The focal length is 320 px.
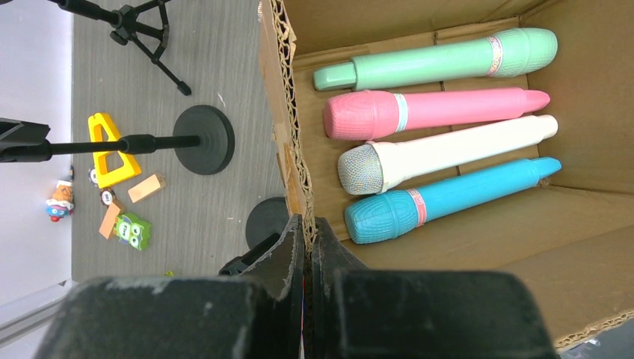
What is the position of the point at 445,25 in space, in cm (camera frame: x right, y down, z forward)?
(12.4, -14.9, 30.7)

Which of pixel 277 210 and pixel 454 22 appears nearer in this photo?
pixel 454 22

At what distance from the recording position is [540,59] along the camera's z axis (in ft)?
1.005

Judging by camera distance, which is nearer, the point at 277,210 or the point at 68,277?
the point at 277,210

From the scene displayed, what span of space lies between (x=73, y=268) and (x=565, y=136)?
2.862ft

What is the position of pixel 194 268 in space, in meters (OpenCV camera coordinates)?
(-0.214, 0.153, 0.560)

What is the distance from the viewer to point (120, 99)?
22.09 inches

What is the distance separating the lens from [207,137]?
49.2cm

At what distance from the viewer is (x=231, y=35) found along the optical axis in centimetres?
47.2

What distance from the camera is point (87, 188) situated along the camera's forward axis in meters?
0.623

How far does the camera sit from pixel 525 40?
298 millimetres

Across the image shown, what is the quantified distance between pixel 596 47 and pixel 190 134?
1.624 ft

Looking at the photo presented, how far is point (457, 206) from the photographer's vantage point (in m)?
0.312

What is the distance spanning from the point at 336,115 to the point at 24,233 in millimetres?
668

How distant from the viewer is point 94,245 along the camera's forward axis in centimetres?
63.9

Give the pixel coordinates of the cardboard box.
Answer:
[288, 149]

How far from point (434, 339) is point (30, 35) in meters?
0.753

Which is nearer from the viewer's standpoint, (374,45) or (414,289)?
(414,289)
